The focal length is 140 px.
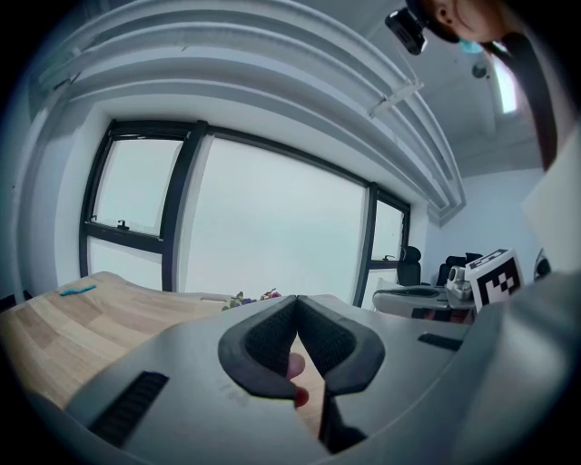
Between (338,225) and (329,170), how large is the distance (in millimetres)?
511

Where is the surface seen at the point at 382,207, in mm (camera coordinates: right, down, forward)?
(1062, -265, 1435)

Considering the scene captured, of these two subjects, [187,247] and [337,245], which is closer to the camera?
[187,247]

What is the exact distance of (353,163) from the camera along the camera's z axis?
3.493 feet

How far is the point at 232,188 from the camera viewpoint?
90.3 cm

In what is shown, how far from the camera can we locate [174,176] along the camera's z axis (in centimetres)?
67.2

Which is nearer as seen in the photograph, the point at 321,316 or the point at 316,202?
the point at 321,316

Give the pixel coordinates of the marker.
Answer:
(299, 395)

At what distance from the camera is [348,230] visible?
1268mm

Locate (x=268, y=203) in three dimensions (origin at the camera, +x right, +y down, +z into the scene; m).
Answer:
(-0.180, -0.194, 0.993)

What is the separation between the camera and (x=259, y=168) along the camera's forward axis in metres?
0.96

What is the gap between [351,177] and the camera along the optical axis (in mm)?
1218

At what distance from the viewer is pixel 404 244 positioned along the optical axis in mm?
1603

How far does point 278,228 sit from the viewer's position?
1021mm

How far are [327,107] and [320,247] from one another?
1094 mm

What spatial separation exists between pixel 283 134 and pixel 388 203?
4.616 ft

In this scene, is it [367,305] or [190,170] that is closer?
[190,170]

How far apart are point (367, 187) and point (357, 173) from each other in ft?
0.74
